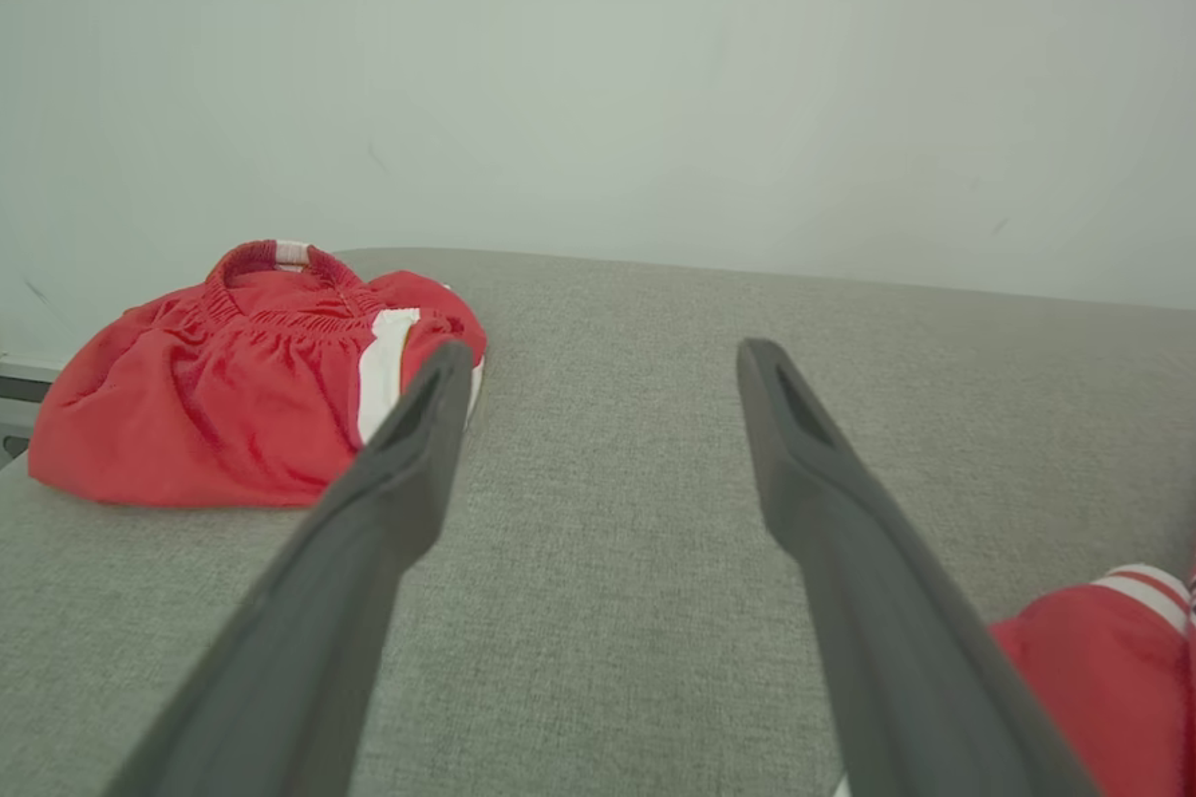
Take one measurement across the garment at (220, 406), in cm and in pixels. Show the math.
Actual size ≈ 18.8 cm
Edge pixels: (72, 493), (435, 282)
Size in pixels = sqrt((435 - 72)^2 + (493 - 282)^2) = 420 px
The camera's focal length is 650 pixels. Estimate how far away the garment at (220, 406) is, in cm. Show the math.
Distance = focal length * actual size / size in pixels = 650 * 18.8 / 420 = 29.1 cm
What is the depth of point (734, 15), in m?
0.516
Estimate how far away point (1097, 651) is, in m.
0.169
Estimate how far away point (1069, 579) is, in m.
0.219
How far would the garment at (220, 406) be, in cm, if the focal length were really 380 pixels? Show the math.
Distance = focal length * actual size / size in pixels = 380 * 18.8 / 420 = 17.0 cm
